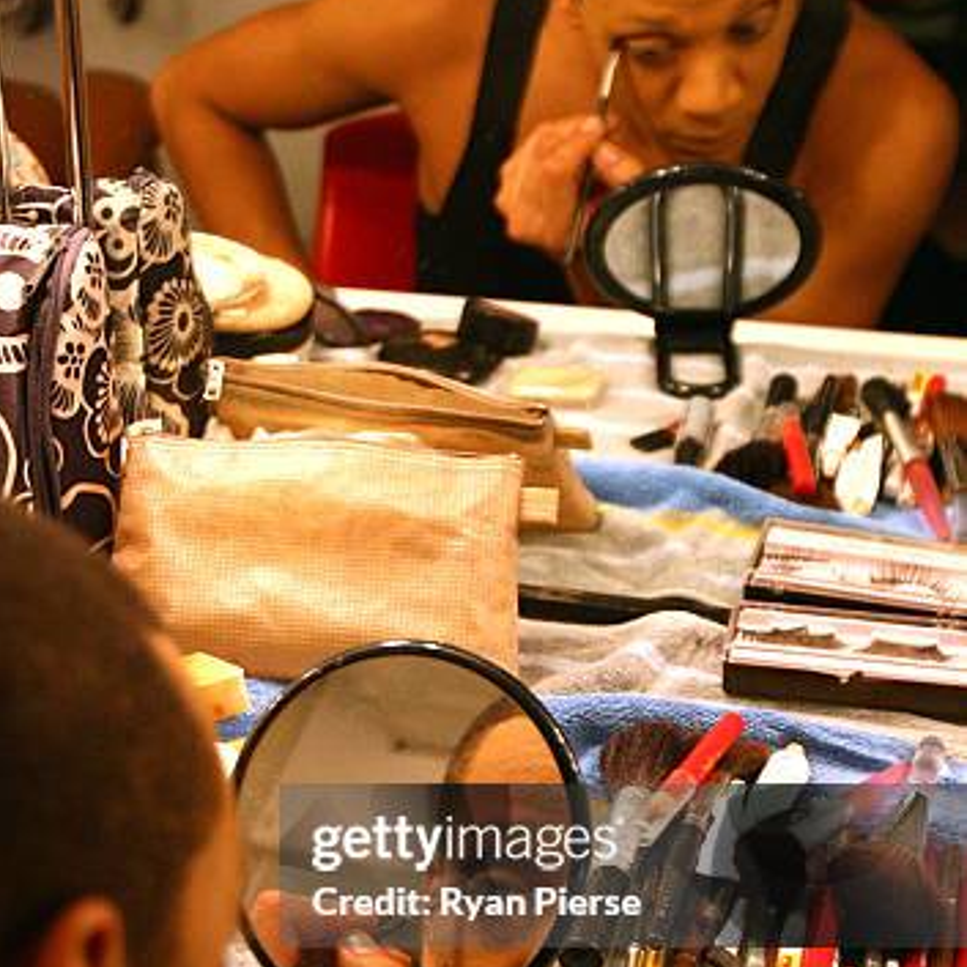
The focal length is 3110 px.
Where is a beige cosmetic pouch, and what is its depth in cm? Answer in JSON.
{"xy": [321, 546], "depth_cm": 151.4}
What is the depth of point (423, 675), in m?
1.29
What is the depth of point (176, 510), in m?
1.53
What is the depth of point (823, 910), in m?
1.31
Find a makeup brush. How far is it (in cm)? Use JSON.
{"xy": [754, 932], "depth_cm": 132.5}
